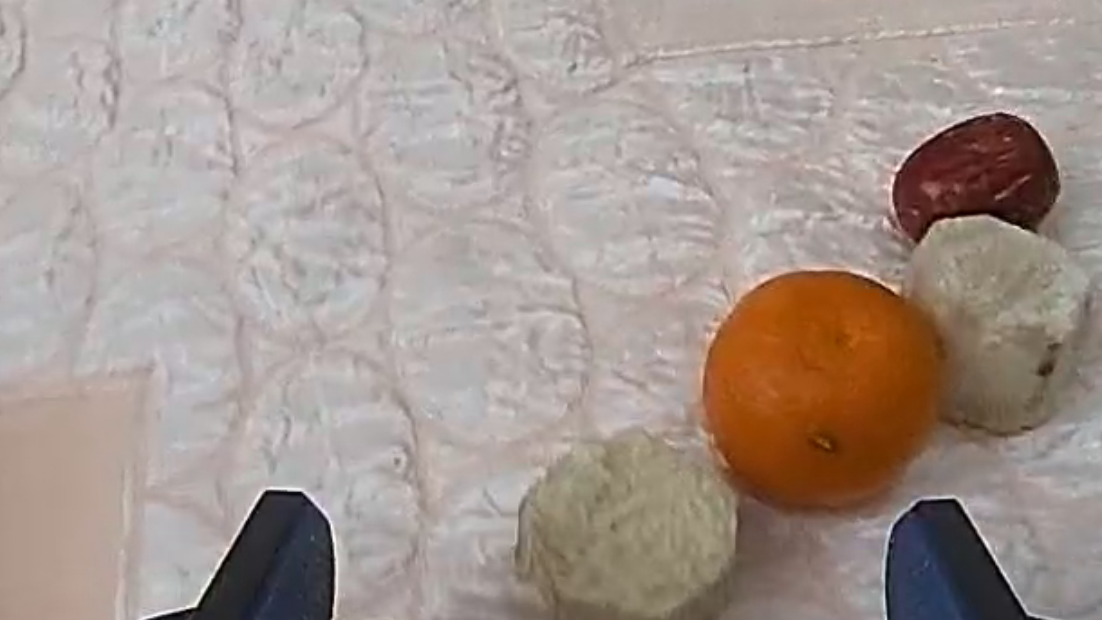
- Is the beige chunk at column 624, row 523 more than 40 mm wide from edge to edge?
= no
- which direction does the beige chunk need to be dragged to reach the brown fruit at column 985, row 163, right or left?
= right
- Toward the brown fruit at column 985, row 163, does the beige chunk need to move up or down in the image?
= up
